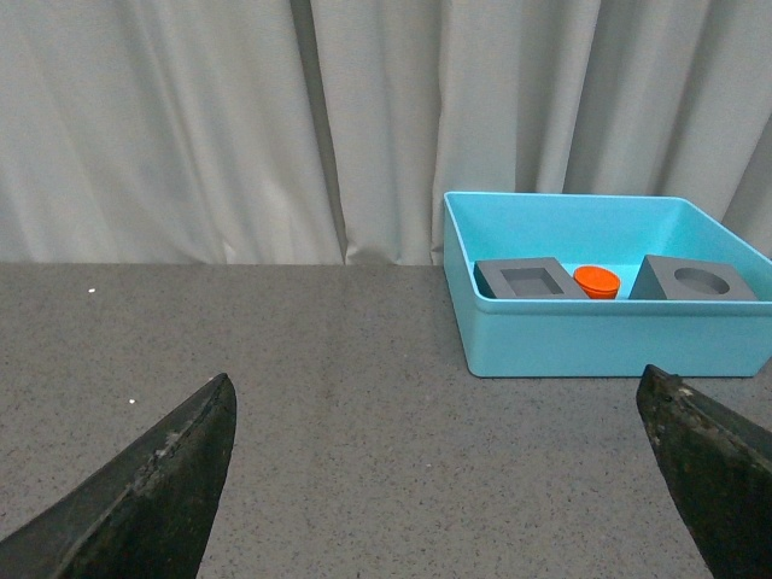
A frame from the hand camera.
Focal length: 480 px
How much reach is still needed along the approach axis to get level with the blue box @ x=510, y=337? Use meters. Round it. 0.29 meters
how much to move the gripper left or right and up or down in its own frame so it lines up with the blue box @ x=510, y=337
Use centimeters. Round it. 11 centimeters right and 19 centimeters down
